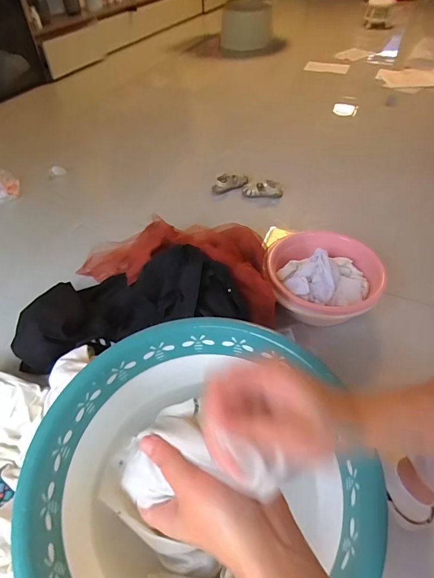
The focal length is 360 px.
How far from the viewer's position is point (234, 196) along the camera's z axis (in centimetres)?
142.9

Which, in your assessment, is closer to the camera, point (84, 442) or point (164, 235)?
point (84, 442)

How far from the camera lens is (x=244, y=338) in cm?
49.7

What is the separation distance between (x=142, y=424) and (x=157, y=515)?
24.5cm

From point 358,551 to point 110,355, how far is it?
13.51 inches

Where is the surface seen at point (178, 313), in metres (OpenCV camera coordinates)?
(-0.090, 0.057, 0.827)

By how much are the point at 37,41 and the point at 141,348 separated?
8.633 feet

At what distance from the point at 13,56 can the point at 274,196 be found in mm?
1977

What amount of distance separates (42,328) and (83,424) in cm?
44.7

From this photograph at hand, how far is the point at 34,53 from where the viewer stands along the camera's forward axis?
225.3 centimetres

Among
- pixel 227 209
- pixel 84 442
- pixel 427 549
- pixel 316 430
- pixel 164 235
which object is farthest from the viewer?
pixel 227 209

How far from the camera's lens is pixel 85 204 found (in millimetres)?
1549

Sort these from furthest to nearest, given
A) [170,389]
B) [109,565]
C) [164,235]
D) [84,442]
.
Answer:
[164,235], [170,389], [84,442], [109,565]

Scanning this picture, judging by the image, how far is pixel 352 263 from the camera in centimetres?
101.1

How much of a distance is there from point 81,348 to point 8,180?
0.995 metres

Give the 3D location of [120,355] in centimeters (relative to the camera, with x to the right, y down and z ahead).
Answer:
(-12.9, 8.9, 47.5)

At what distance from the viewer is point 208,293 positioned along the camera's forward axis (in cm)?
77.4

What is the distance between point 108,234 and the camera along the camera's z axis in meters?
1.536

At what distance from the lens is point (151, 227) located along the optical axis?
106.8 cm

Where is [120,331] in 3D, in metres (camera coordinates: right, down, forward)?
(-0.241, 0.105, 0.891)

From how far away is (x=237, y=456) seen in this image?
22.1 centimetres

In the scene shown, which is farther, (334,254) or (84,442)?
(334,254)

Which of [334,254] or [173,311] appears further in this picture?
[334,254]
